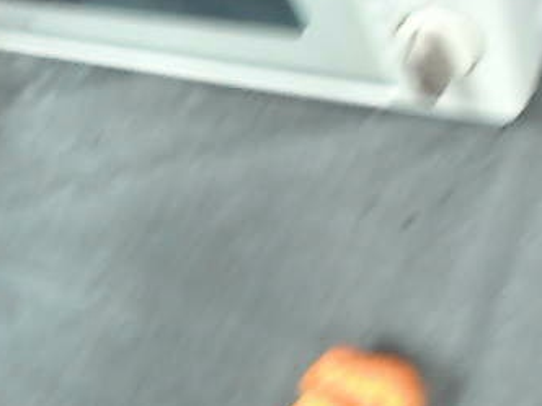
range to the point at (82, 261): 0.430 meters
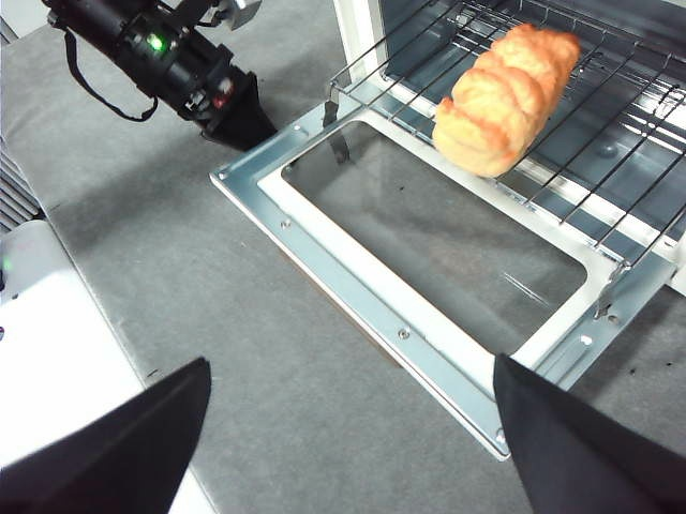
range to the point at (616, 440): 0.081 meters
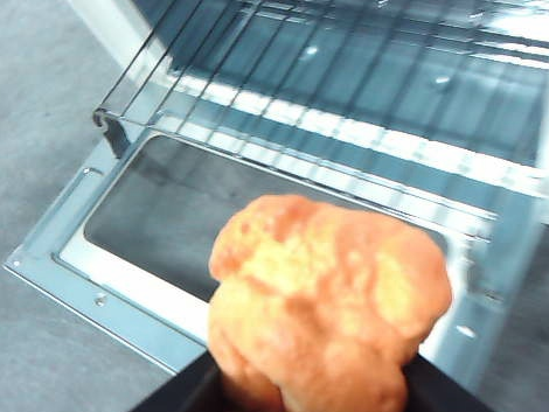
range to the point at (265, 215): 0.105 meters
